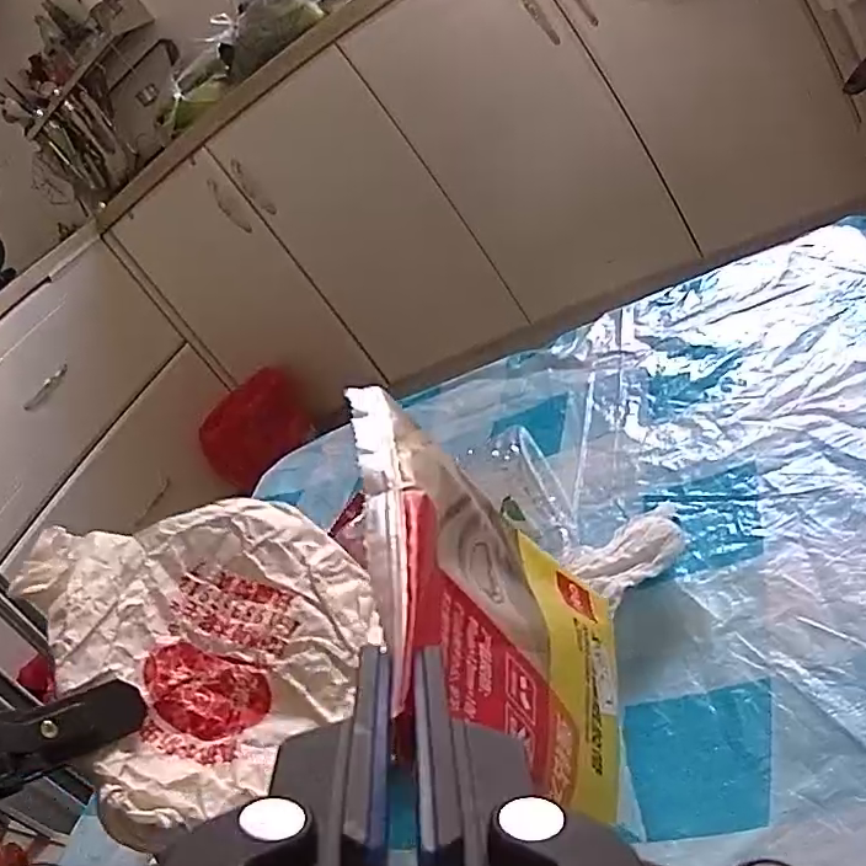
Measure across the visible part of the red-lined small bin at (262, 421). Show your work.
Physical span ≈ 25.2 cm
Edges: (213, 466), (298, 390)
Span in the image = √((298 − 213)² + (466 − 390)²) = 114 px
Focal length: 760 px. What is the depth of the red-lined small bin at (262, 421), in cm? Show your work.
Depth = focal length × physical span / span in the image = 760 × 25.2 / 114 = 168.0 cm
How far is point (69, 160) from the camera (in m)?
1.884
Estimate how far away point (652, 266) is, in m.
1.284
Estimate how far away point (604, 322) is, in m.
0.474
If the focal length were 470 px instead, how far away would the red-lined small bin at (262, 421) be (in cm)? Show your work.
Depth = focal length × physical span / span in the image = 470 × 25.2 / 114 = 103.9 cm
